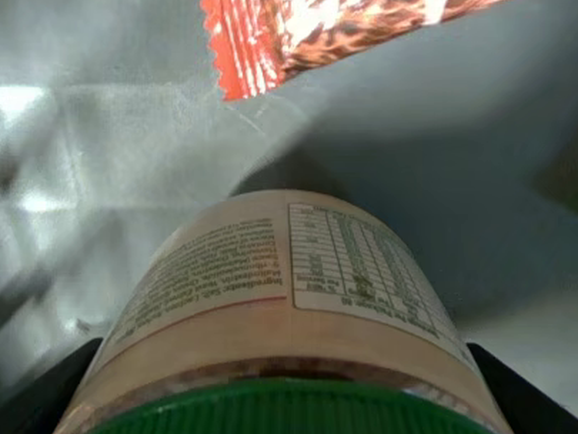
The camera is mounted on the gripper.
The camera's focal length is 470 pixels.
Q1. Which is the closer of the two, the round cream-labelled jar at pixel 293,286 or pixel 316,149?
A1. The round cream-labelled jar at pixel 293,286.

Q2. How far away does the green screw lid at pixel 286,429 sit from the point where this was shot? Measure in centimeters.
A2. Approximately 4.9 cm.

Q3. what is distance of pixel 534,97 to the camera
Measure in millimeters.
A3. Approximately 103 mm.

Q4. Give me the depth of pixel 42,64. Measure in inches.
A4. Approximately 4.4 in.

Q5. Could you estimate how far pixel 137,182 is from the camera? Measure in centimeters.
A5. Approximately 12.2 cm.

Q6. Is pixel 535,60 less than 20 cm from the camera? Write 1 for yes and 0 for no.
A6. 1

